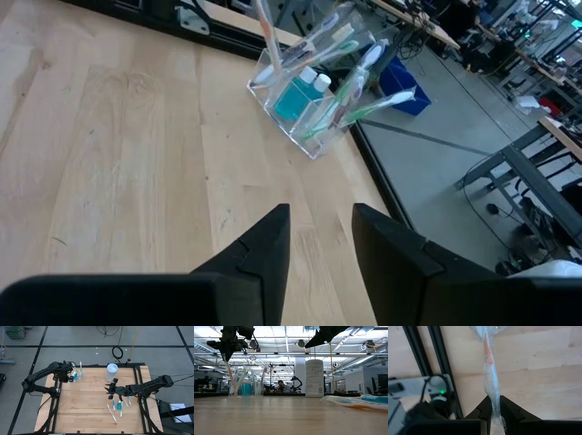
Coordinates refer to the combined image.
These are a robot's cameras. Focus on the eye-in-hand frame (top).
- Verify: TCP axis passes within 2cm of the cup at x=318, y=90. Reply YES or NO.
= NO
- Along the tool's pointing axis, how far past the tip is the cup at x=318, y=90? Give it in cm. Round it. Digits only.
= 39
